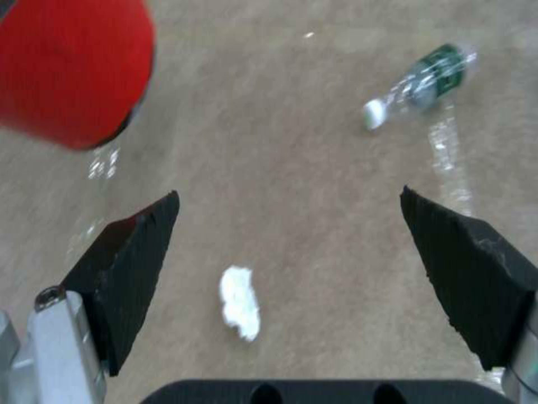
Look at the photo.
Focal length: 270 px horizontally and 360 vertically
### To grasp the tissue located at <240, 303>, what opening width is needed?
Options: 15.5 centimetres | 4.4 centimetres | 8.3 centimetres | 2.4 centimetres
4.4 centimetres

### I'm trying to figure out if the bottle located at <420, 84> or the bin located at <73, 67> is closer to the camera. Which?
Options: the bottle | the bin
the bin

